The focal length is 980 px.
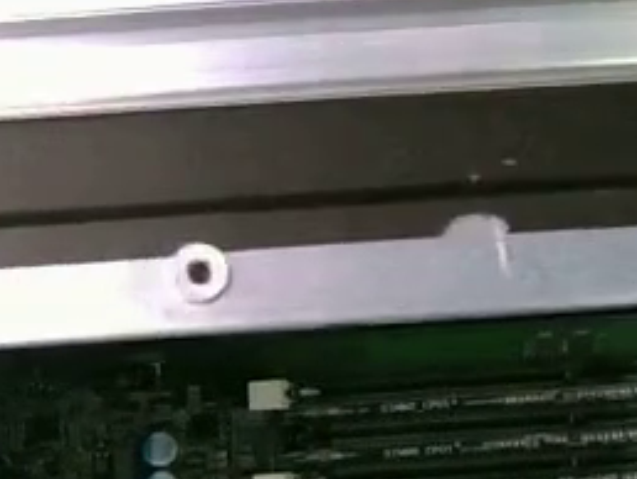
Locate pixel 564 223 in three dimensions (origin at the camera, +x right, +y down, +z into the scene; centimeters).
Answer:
(2.0, -0.1, 8.1)

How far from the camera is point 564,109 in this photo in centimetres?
8.1

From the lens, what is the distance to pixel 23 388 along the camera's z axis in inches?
9.01

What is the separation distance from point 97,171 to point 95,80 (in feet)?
0.63

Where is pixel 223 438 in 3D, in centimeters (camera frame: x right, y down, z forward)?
(-2.2, 4.6, 22.6)

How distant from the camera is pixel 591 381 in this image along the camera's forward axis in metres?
0.22

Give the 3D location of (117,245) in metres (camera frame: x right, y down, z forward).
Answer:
(-0.016, 0.001, 0.082)

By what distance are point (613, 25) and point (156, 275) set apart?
21.3cm

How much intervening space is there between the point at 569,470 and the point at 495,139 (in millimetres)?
158

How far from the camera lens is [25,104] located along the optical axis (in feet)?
0.87

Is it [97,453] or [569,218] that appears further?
[97,453]

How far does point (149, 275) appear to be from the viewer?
3.21 inches

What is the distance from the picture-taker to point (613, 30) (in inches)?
10.40

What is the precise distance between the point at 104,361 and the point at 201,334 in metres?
0.15

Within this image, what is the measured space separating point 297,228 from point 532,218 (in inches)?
0.76

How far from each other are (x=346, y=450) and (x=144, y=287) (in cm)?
14.9

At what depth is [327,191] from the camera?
0.08 metres

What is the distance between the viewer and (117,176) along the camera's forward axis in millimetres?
82

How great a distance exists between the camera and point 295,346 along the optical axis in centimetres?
22.8
